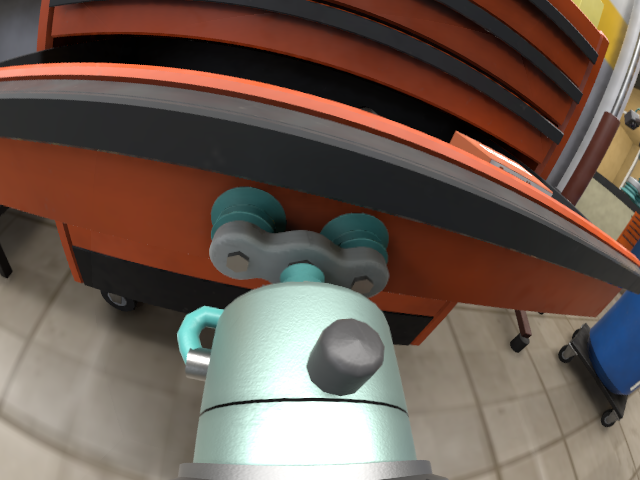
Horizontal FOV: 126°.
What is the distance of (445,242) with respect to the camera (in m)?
0.13

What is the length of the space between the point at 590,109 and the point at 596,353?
108.1 cm

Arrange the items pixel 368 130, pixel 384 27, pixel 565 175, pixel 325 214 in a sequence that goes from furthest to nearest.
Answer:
pixel 565 175
pixel 384 27
pixel 325 214
pixel 368 130

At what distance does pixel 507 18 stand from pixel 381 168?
33.5 centimetres

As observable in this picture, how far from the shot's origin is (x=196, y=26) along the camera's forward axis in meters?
0.23

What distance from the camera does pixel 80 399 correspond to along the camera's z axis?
390mm

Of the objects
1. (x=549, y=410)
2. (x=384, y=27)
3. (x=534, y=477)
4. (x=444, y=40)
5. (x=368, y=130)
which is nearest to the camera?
(x=368, y=130)

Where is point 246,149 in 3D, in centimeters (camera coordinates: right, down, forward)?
(-2.1, -2.6, 7.8)

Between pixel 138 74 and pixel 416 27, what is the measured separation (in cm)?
28.1

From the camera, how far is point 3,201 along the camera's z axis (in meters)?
0.10

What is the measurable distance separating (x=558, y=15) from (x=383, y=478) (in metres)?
0.43

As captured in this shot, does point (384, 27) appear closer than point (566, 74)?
Yes

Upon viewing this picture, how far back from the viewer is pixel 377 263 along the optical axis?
108 mm

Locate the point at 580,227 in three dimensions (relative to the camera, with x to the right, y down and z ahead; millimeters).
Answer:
(166, -8, 133)

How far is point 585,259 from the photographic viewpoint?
0.383ft

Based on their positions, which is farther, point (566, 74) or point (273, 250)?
point (566, 74)

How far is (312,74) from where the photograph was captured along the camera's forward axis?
0.46m

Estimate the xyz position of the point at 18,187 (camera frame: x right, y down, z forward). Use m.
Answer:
(-0.168, -0.029, 0.098)

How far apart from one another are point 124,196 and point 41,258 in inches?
34.45

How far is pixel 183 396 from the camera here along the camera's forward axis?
499 millimetres

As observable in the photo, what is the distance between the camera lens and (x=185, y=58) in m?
0.42

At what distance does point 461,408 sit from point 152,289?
2.678ft

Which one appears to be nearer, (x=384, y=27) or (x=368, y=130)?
(x=368, y=130)
